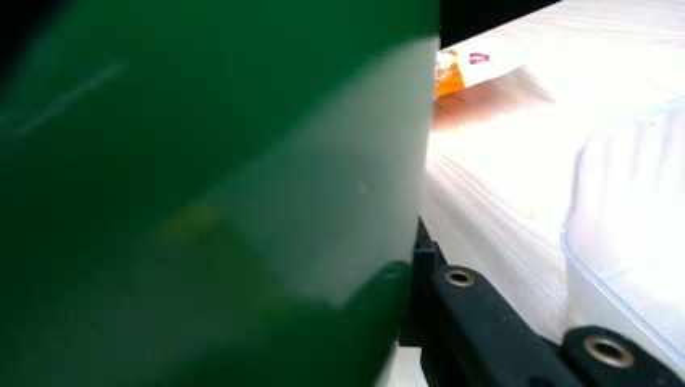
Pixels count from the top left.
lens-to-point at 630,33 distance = 38.7 cm.
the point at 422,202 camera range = 28.6 cm.
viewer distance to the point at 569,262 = 20.6 cm.
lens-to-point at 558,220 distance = 23.3 cm.
